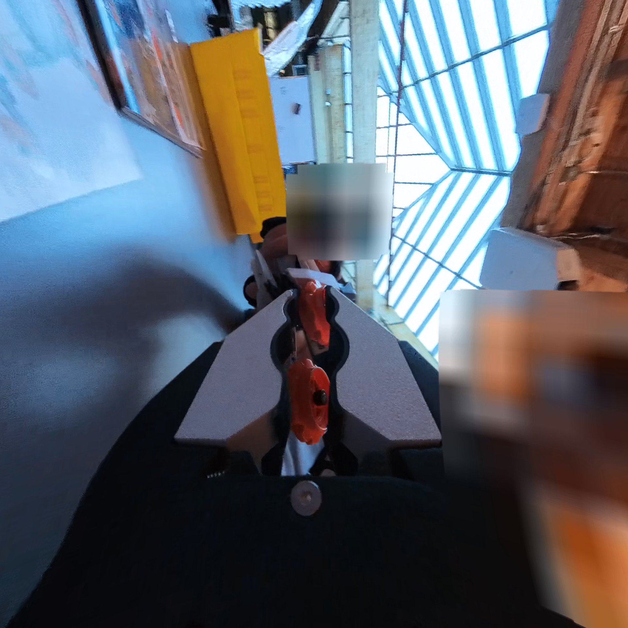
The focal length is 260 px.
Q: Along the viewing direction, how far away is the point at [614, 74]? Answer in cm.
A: Looks like 176.6 centimetres.
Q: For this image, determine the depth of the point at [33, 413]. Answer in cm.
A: Close to 7.3 centimetres.
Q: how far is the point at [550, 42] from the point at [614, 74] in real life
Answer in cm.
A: 46.5 centimetres
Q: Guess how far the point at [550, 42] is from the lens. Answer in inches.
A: Estimated at 71.7 inches.
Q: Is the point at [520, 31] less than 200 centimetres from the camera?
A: no
